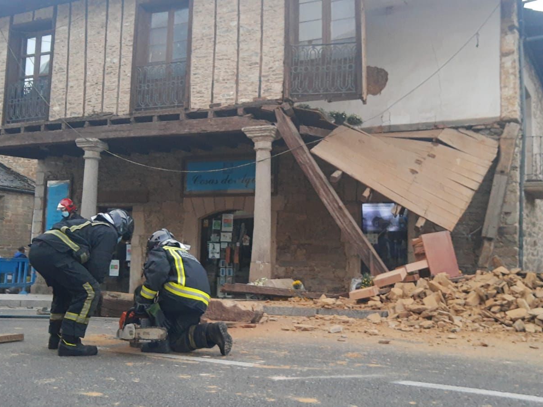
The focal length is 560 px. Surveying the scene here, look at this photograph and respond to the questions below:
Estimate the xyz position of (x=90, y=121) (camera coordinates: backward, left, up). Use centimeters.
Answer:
(-1191, 381, 173)

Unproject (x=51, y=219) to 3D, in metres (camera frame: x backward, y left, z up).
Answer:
(-14.84, 5.77, -0.42)

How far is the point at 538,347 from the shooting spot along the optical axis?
5826 millimetres

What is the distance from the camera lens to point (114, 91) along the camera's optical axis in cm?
1173

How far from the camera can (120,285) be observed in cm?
1442

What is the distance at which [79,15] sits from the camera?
40.4 feet

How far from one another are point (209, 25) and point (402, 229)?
569 cm

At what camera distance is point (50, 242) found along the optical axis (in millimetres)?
4613

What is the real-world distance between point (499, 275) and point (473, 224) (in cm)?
274

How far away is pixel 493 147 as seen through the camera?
1025 centimetres

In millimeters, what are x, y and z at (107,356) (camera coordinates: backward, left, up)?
(-4698, 1369, -1271)

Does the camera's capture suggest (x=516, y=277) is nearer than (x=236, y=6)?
Yes

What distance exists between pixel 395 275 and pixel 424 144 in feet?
9.89

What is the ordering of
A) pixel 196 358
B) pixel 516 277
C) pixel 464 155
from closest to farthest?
pixel 196 358, pixel 516 277, pixel 464 155

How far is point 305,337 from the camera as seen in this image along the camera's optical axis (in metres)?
6.32

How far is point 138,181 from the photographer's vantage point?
45.6ft

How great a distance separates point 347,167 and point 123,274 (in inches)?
291

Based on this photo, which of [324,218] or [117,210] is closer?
[117,210]

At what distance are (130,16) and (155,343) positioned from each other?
895 cm

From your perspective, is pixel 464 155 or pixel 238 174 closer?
pixel 464 155

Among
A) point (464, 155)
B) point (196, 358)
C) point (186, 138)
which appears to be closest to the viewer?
point (196, 358)

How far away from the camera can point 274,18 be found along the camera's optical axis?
413 inches

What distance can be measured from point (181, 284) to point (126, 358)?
0.75 m
